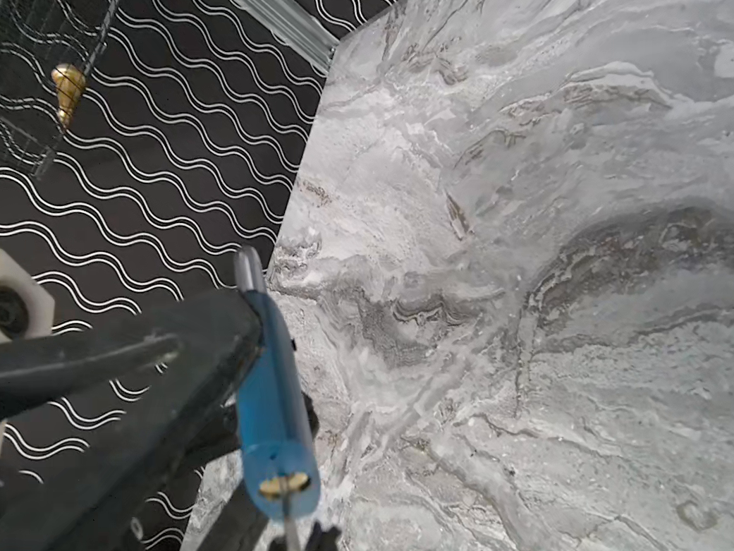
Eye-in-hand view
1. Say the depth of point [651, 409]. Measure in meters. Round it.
0.27 meters
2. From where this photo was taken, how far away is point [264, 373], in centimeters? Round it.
9 centimeters
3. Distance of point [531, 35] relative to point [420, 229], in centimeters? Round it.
18 centimeters
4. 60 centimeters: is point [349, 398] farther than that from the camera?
no
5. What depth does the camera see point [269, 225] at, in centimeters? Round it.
70 centimeters
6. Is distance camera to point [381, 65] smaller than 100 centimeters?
yes
